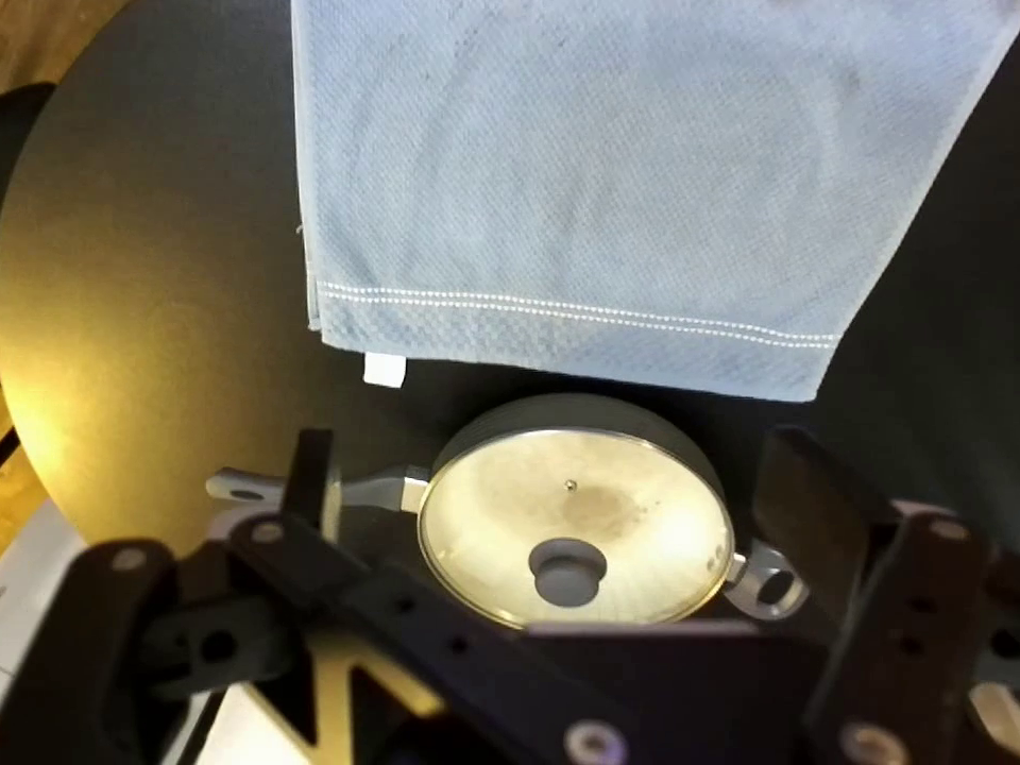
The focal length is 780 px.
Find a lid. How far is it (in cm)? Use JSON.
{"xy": [574, 524], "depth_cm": 64.2}
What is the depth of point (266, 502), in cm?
68.0
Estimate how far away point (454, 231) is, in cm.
59.0
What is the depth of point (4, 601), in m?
1.54
